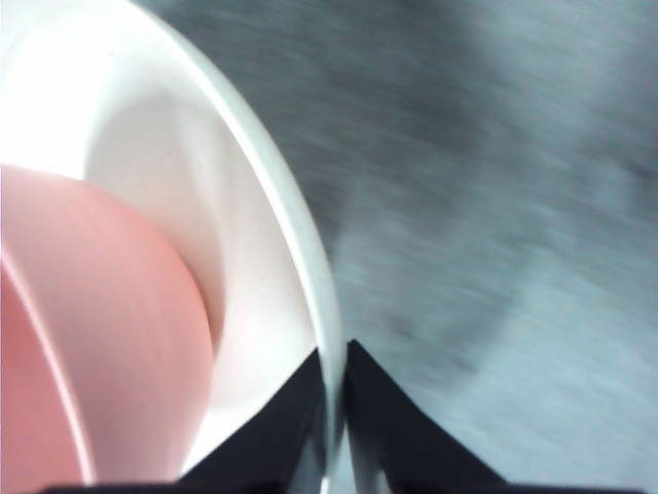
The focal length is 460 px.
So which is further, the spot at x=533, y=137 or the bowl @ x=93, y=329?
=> spot at x=533, y=137
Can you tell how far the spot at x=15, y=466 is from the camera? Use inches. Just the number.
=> 5.6
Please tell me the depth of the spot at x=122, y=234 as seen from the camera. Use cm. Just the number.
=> 10.9
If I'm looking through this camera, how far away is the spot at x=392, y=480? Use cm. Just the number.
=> 6.8
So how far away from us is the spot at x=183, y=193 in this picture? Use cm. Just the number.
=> 13.2
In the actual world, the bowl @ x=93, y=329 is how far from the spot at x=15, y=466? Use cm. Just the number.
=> 9.1
